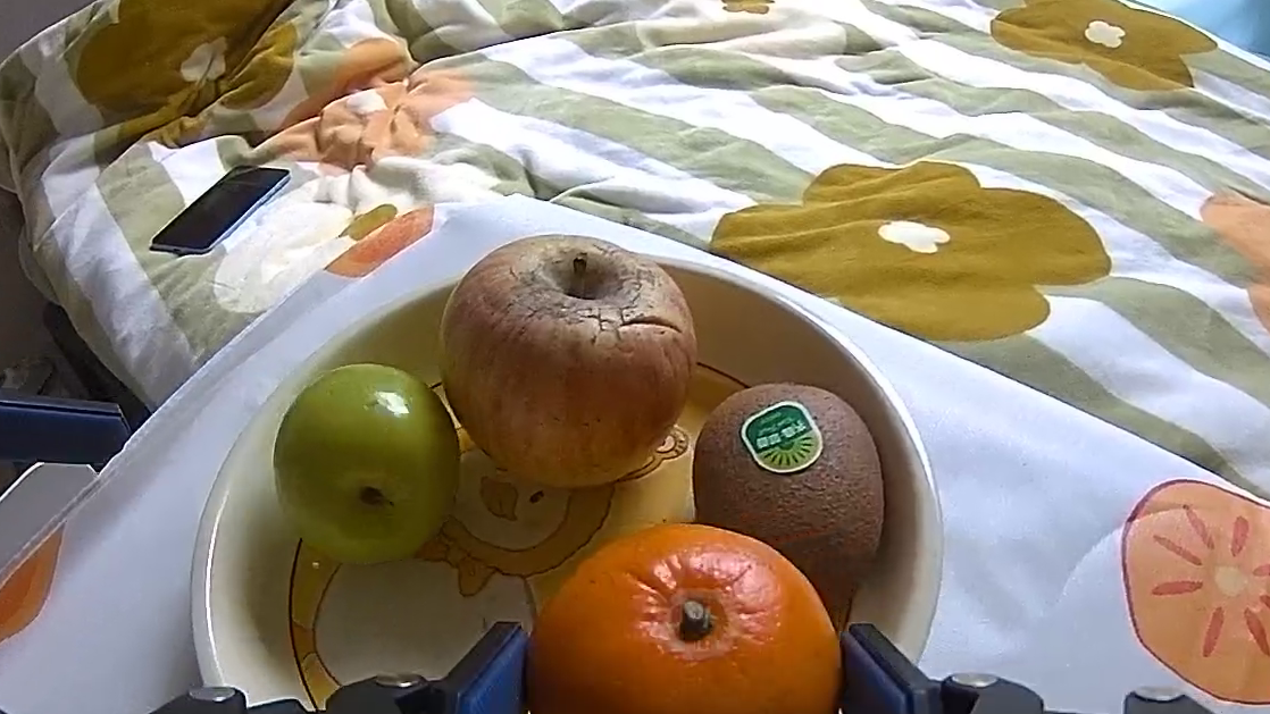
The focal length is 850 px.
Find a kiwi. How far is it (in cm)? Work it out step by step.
Position in the image: (790, 480)
Endpoints: (709, 414), (881, 543)
Apparent size = sqrt((881 - 709)**2 + (543 - 414)**2) = 215 px
Actual size ~ 5.6 cm
Distance from the camera = focal length * actual size / apparent size = 850 * 5.6 / 215 = 22.1 cm
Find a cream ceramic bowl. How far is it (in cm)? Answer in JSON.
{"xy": [907, 468], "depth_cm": 21.4}
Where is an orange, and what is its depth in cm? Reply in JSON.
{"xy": [685, 671], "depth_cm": 12.0}
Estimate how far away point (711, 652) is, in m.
0.121
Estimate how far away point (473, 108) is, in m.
0.817
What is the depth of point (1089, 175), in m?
0.661
